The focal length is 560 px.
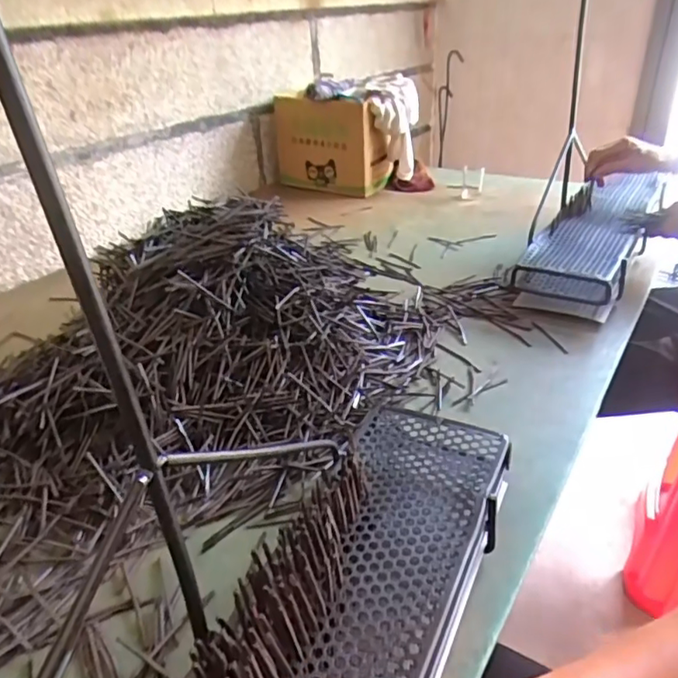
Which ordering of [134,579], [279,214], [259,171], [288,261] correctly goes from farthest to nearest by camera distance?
[259,171], [279,214], [288,261], [134,579]

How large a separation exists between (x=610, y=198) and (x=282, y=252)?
2.513 ft

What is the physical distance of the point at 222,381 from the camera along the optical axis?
691mm

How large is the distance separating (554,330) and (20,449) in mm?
773

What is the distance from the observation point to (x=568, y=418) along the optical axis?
714 millimetres

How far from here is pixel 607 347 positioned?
33.63 inches

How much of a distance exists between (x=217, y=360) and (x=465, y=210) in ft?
3.115

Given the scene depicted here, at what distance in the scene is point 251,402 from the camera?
2.164 ft

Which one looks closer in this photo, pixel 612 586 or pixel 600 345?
pixel 600 345

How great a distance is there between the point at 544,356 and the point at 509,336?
2.82 inches

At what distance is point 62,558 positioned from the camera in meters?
0.547

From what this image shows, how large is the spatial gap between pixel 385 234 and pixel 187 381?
2.471 ft

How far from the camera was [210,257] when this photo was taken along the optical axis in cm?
76.5

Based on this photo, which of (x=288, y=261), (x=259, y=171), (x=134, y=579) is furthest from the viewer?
(x=259, y=171)

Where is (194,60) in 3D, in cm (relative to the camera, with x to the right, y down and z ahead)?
(-36.6, -70.4, 141.4)

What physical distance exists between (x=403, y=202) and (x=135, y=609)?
1148mm

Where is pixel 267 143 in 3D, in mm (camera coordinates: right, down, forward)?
(-212, -579, 1651)

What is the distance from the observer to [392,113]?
152.5 centimetres

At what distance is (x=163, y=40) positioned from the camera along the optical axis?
1297 millimetres

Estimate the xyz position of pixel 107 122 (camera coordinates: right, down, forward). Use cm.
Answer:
(-52.0, -48.7, 125.5)

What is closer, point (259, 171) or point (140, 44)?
point (140, 44)

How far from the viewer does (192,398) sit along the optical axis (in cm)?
69.4

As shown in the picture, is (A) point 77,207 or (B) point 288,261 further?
(A) point 77,207
